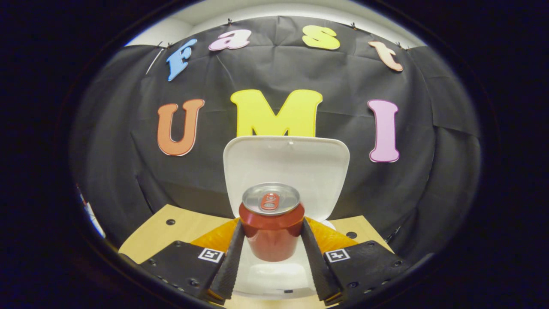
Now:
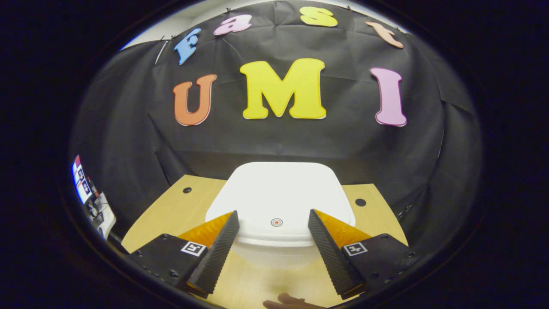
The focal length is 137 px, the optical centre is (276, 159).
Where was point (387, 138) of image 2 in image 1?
[378, 174]
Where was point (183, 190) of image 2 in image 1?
[167, 221]
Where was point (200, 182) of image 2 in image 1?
[183, 215]
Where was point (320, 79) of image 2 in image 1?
[316, 116]
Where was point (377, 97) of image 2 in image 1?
[372, 134]
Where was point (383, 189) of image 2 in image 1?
[372, 218]
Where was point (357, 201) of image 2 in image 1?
[348, 234]
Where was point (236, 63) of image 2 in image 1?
[228, 89]
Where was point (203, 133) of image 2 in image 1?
[187, 166]
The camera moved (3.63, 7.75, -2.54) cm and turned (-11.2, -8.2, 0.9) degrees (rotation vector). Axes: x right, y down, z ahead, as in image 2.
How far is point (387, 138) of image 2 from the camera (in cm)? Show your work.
Match in image 1: (378, 174)
Lens distortion: too large to triangulate
Depth by eye ~ 43.4 cm
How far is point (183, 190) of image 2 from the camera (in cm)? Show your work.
Match in image 1: (167, 221)
Lens distortion: too large to triangulate
Depth by eye ~ 61.7 cm
